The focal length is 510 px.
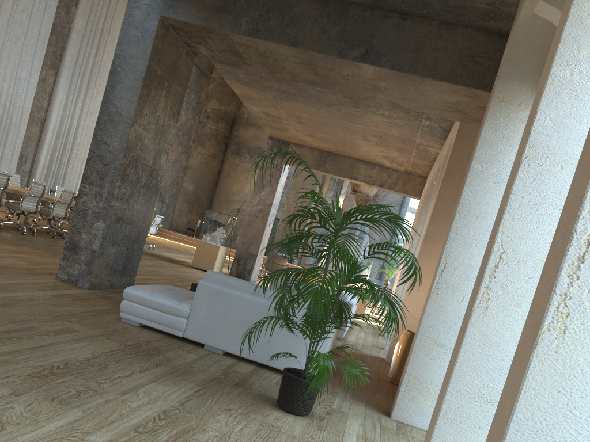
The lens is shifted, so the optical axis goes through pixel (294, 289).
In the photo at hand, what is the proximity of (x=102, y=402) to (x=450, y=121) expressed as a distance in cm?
722

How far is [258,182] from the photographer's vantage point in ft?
44.2

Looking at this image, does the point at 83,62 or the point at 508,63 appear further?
the point at 83,62

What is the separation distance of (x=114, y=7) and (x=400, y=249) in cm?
1888

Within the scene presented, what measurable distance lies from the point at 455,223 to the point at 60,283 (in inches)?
174

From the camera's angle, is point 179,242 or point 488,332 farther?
point 179,242

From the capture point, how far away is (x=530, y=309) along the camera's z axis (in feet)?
4.88

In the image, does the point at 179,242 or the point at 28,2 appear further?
the point at 179,242

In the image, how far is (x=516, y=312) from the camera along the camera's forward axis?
228 cm

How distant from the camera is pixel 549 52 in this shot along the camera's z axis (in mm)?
2349

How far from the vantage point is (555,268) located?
4.53 feet

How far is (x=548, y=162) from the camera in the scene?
2.24m

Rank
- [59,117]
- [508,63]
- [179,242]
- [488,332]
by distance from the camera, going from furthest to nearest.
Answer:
[179,242]
[59,117]
[508,63]
[488,332]

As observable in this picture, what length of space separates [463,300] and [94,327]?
3156 mm

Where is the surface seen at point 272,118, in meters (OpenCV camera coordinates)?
(-0.50, -3.84, 11.34)

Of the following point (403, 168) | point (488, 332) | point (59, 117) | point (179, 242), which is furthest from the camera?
point (179, 242)

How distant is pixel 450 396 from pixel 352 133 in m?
9.12

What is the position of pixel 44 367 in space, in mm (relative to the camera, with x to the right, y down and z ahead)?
(-1548, 483, 3132)

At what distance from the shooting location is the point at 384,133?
9.93 meters

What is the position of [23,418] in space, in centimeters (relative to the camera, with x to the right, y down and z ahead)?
(-129, 61, 240)

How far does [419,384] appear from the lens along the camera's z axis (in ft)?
14.0

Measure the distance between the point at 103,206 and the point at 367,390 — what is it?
3678 millimetres

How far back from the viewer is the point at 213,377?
396 centimetres
